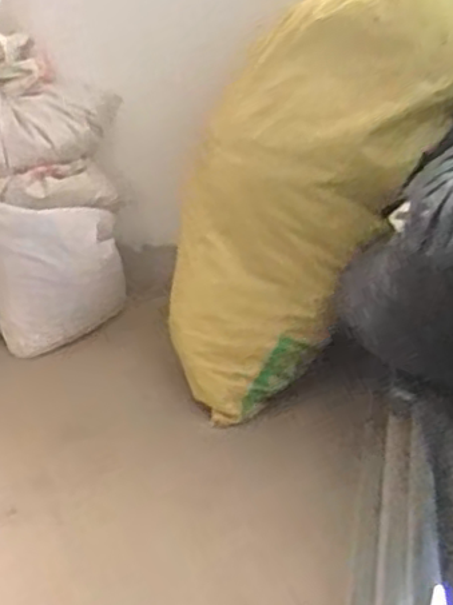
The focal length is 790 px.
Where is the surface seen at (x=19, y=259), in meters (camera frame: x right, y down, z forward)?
(-0.427, -0.088, 1.605)

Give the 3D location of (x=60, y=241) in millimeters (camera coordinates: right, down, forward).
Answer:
(-352, -130, 1659)

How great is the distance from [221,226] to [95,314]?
1.317 ft

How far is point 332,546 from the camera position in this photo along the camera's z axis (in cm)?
105.1

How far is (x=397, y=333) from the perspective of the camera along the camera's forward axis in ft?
3.521

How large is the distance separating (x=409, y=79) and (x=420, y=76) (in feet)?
0.053

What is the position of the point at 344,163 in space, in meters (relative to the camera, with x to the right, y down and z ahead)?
(0.189, -0.225, 1.299)

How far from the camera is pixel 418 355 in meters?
1.039

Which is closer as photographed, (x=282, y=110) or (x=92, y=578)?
(x=92, y=578)

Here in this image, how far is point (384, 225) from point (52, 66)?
3.199 feet

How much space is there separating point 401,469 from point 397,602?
22.3 centimetres

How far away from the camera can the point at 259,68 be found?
4.584ft

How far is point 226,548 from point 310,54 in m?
0.810

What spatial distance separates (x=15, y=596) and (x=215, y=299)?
24.30 inches

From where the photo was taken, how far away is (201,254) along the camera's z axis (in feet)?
4.658

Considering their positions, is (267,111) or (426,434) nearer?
(426,434)

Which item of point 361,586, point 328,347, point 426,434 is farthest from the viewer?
point 328,347

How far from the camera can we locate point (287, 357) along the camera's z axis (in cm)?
139.2

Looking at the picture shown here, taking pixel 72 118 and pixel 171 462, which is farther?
pixel 72 118

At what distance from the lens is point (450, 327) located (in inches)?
39.23

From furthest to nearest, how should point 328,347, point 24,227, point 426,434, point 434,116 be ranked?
point 24,227 → point 328,347 → point 434,116 → point 426,434

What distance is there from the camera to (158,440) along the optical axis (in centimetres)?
138.7

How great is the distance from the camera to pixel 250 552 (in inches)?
42.60
